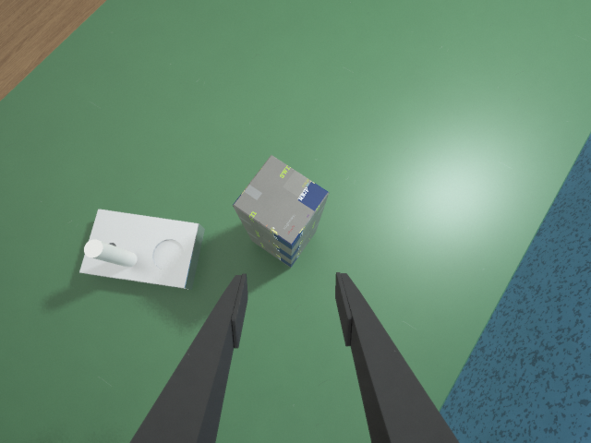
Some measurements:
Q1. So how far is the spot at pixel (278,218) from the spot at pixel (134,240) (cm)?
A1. 18 centimeters.

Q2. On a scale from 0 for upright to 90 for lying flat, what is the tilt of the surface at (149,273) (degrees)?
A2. 90 deg.

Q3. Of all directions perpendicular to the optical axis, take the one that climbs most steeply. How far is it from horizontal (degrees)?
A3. 14 deg.

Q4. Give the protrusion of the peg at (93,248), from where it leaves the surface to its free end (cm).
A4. 6 centimeters.

